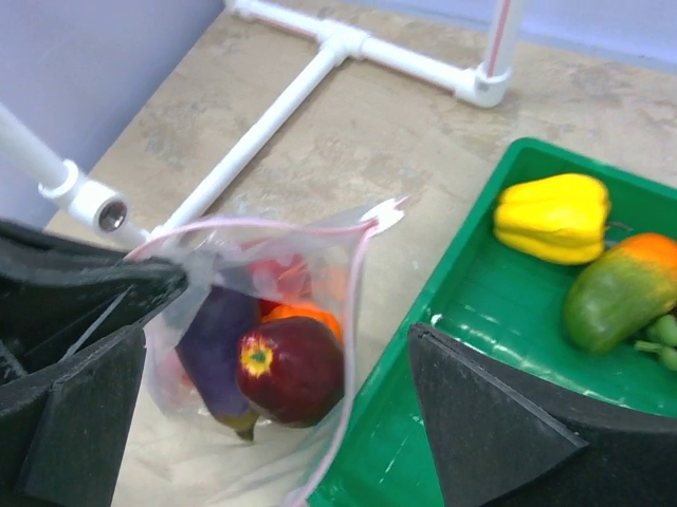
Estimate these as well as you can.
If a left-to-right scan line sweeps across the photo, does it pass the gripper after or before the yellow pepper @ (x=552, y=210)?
Before
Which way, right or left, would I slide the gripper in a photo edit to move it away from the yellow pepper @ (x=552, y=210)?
Left
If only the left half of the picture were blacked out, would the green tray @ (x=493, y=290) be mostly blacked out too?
No
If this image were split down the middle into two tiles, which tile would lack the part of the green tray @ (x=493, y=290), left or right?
Left
